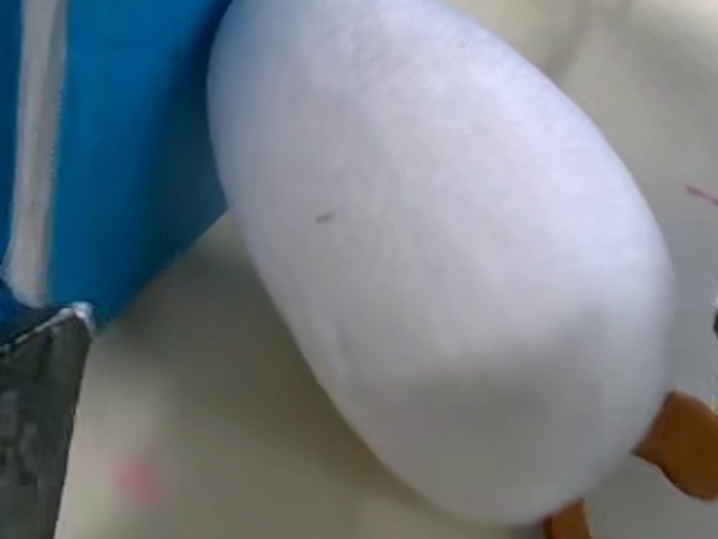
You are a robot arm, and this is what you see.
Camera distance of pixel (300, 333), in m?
Somewhere near 0.113 m.

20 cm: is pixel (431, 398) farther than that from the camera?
No.

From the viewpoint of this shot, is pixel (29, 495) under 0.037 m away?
No.

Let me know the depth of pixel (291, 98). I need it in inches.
The camera is 4.4 in from pixel (291, 98).

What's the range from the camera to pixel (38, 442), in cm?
8.1 cm or so.

